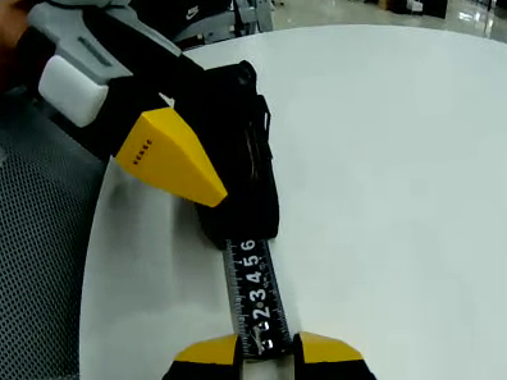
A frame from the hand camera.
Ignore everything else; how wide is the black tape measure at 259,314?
roughly 2.3cm
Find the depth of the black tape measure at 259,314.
Approximately 11.7cm.
